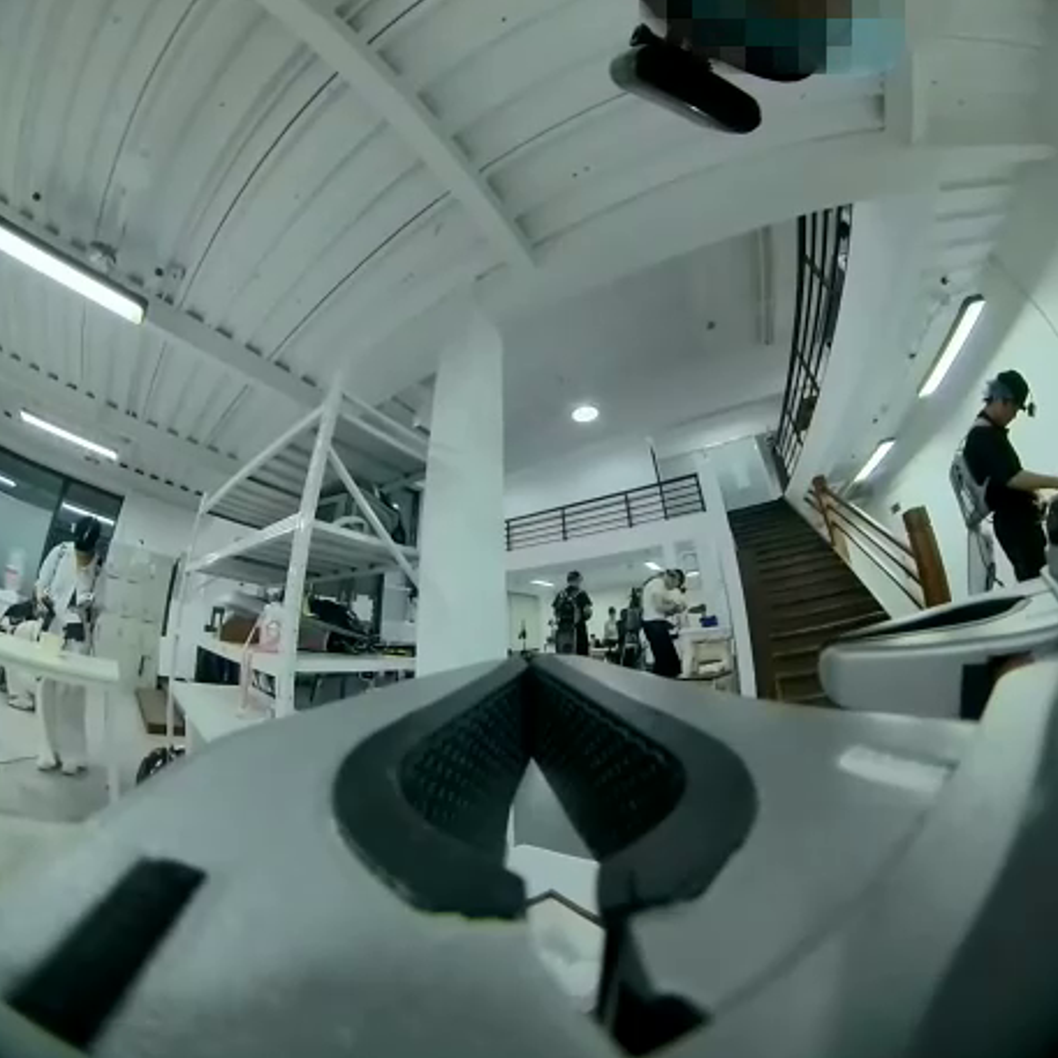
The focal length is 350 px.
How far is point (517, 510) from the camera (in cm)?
774.6
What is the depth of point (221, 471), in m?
3.246
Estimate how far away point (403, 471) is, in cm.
157.3
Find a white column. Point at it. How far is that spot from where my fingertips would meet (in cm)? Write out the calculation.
Where the fingertips would meet: pixel (541, 650), depth ~ 11.0 cm
White column: pixel (461, 505), depth ~ 120.3 cm
Ahead = object depth - fingertip depth = 120.3 - 11.0 = 109.3 cm
Right of the fingertips ~ -20.2 cm
Down from the fingertips ~ 0.1 cm
Distance = sqrt(ahead**2 + right**2 + down**2) = sqrt(109.3**2 + (-20.2)**2 + 0.1**2) = 111.2 cm
